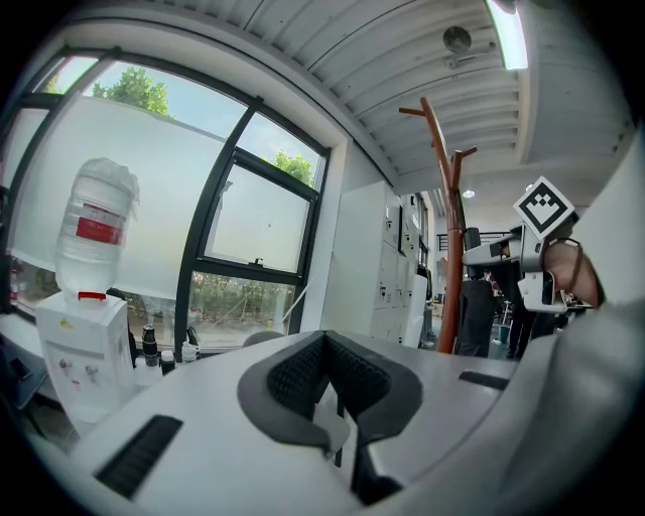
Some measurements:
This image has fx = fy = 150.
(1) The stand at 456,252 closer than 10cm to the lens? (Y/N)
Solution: N.
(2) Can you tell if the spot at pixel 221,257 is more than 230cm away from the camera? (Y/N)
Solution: N.
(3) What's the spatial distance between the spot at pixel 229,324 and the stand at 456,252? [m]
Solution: Just about 1.302m.
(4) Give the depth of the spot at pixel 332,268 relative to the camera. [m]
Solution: It's about 1.174m away.
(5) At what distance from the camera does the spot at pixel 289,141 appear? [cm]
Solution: The depth is 127.8cm.
